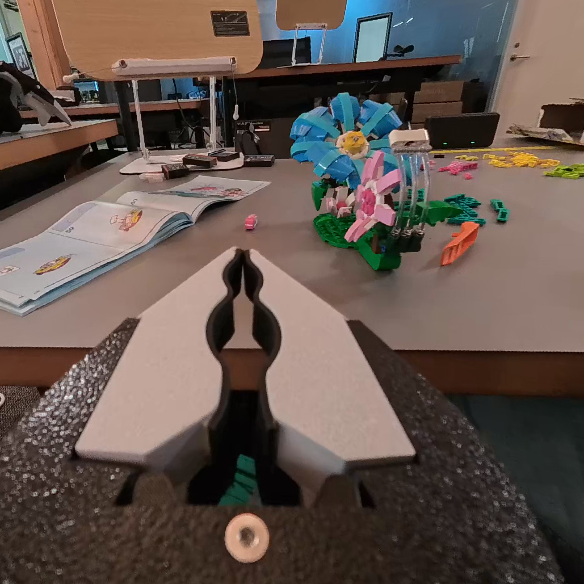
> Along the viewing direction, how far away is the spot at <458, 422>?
Around 76mm
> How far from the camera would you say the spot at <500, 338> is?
Around 214mm
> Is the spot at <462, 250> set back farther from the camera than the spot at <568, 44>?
No
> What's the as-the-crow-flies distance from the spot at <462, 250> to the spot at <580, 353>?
Around 124mm
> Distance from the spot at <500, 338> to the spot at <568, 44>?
Around 4924mm
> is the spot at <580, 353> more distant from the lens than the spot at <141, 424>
Yes
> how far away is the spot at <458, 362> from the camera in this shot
Around 206mm
